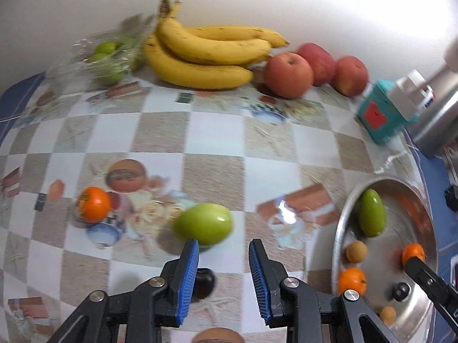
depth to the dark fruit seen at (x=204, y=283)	0.158 meters.
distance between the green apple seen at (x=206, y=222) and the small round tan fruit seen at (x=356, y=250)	0.164 meters.
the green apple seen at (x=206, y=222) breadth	0.048 meters.
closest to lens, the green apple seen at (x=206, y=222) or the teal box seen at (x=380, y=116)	The green apple.
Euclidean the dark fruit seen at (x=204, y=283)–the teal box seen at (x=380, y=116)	0.336 meters.
